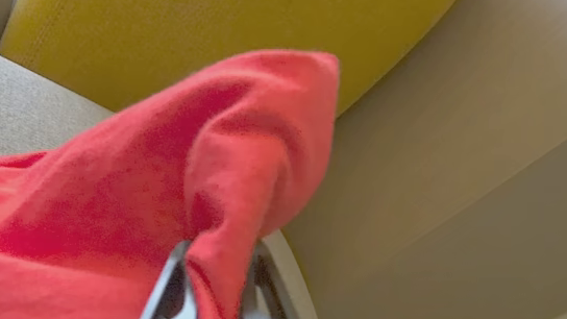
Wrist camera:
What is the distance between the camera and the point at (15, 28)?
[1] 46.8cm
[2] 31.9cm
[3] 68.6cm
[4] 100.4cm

1

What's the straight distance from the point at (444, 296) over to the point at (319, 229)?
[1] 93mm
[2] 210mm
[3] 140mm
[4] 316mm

3

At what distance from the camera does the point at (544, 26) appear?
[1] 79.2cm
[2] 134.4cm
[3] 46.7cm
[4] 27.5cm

3

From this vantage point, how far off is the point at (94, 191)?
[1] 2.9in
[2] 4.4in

2

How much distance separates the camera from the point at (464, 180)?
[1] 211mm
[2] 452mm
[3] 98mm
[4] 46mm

2

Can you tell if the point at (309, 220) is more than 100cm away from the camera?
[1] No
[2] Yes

1

